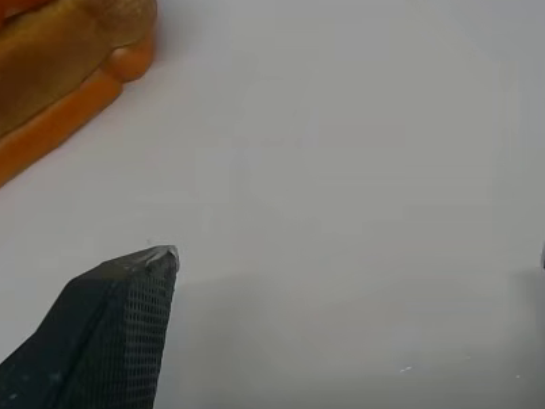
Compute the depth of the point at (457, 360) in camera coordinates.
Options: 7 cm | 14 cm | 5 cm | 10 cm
10 cm
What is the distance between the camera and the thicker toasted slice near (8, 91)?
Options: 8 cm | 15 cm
15 cm
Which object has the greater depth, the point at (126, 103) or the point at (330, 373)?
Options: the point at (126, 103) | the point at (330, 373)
the point at (126, 103)
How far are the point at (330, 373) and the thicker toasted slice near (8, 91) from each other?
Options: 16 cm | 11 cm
11 cm
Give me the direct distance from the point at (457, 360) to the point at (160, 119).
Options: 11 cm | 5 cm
11 cm
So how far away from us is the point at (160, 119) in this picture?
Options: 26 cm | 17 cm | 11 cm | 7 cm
17 cm
